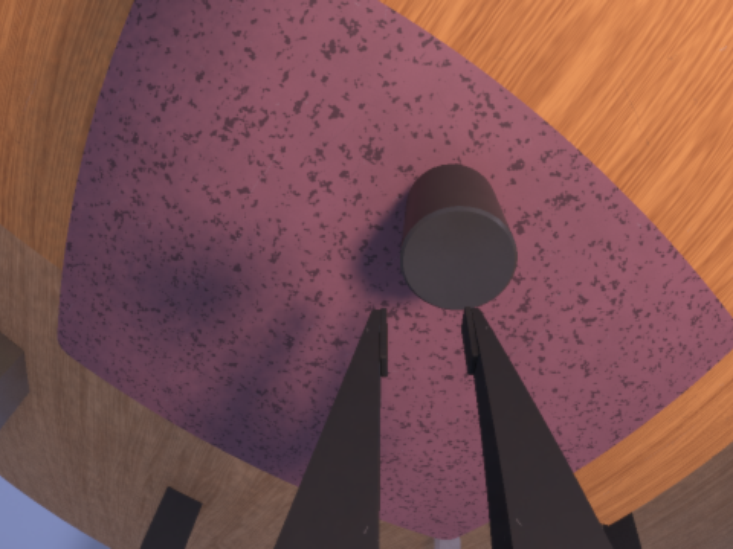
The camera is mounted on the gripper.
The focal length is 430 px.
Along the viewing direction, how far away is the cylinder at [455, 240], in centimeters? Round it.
15 cm

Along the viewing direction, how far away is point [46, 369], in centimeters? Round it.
155 cm

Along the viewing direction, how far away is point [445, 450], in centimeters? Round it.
31 cm

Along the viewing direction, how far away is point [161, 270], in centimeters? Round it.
25 cm

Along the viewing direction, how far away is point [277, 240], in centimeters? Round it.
23 cm

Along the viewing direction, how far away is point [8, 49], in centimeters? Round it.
18 cm

